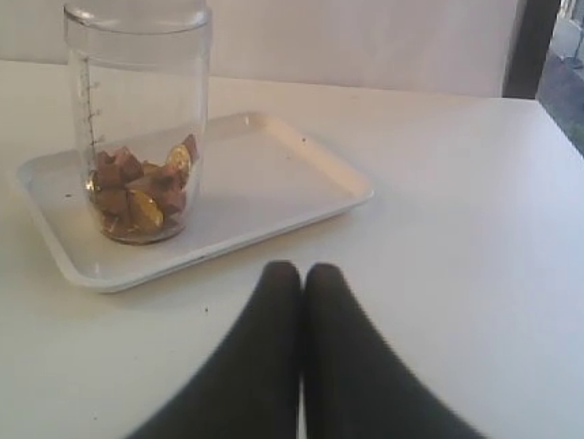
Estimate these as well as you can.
Query: So which is further, the measuring cup @ (137,86) or the spot at (275,295)?
Result: The measuring cup @ (137,86).
Query: Estimate depth: the tray @ (269,181). Roughly is fine.
Result: About 0.55 meters.
Query: What depth does the camera see the spot at (569,218) at? Roughly is fine.
Result: About 0.54 meters.
Query: How far from the tray @ (269,181) is the measuring cup @ (137,86)? Roughly is fine.
Result: About 0.17 meters.
Query: Quick one: depth of the spot at (34,80)? Roughly is fine.
Result: About 0.70 meters.
Query: Can you tell how far the spot at (442,84) is from the camera? Roughly is fine.
Result: About 0.73 meters.
Query: Is it more than 0.6 meters from the camera to the spot at (91,397)?
Result: Nope.
Query: Which is farther from the spot the photo was taken from, the spot at (482,125) or the spot at (148,10)?
Result: The spot at (482,125).
